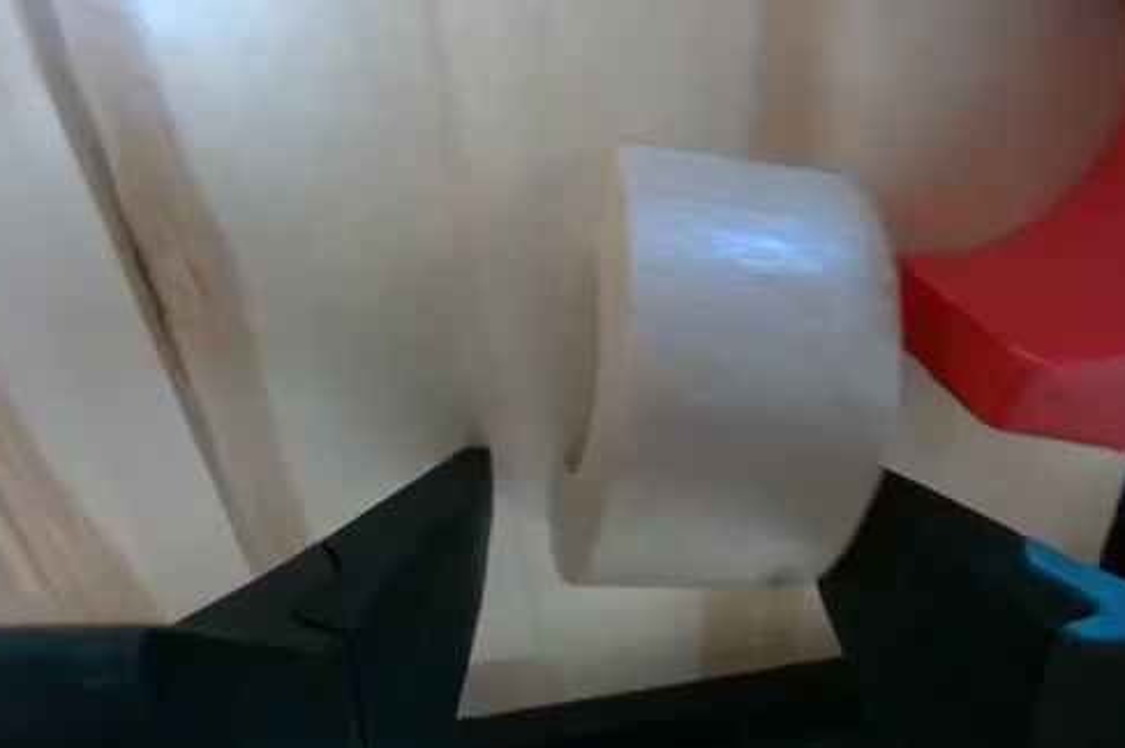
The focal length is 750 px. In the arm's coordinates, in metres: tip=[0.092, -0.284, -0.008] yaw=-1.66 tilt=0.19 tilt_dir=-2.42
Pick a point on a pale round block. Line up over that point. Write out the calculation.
Pale round block: pixel (726, 365)
Where the gripper would land: (639, 480)
Gap right in the image ~ 0.003 m
Gap up in the image ~ 0.030 m
Image right, in the arm's axes = (cos(yaw), sin(yaw)) = (cos(-1.66), sin(-1.66)) = (-0.089, -0.996)
Image up, in the arm's axes = (-sin(yaw), cos(yaw)) = (0.996, -0.089)
Move = gap right * image right + gap up * image up = 0.003 * (-0.089, -0.996) + 0.030 * (0.996, -0.089) = (0.030, -0.006) m
Target = tip + move = (0.092, -0.284) + (0.030, -0.006) = (0.122, -0.290) m
Length of the move = sqrt(0.030**2 + (-0.006)**2) = 0.031 m
Lined up already (within 0.02 m)? 0.031 >= 0.02, so no
